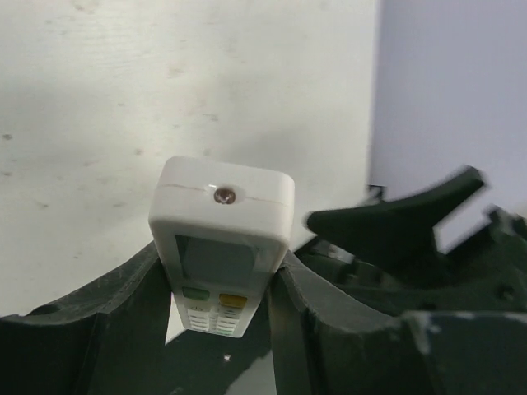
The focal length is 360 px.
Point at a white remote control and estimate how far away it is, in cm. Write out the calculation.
Position in the image: (221, 210)
Edges: (154, 238), (282, 258)
Apparent size = √((282 - 154)² + (258 - 238)²) = 130 px
Real size ≈ 3.5 cm
Distance from the camera = focal length · real size / apparent size = 360 · 3.5 / 130 = 9.7 cm
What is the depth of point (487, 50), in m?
0.540
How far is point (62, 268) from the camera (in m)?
0.258
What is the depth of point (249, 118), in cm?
37.9
